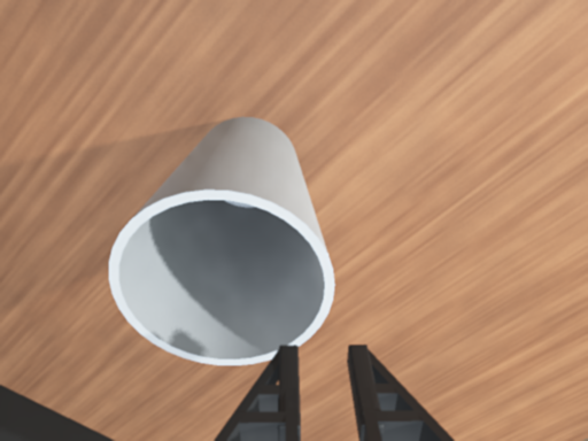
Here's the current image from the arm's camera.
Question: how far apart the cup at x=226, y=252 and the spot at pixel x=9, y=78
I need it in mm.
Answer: Around 125 mm.

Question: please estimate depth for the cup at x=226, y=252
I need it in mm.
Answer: Around 204 mm.

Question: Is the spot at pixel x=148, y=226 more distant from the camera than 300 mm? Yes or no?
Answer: No.

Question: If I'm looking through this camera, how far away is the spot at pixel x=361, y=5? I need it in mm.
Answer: Around 187 mm.

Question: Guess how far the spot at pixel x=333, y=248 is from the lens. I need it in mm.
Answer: Around 252 mm.

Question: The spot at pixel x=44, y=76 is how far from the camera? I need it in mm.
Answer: Around 201 mm.

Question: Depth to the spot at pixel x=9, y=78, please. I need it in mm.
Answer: Around 202 mm.

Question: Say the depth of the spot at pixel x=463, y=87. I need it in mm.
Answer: Around 205 mm.

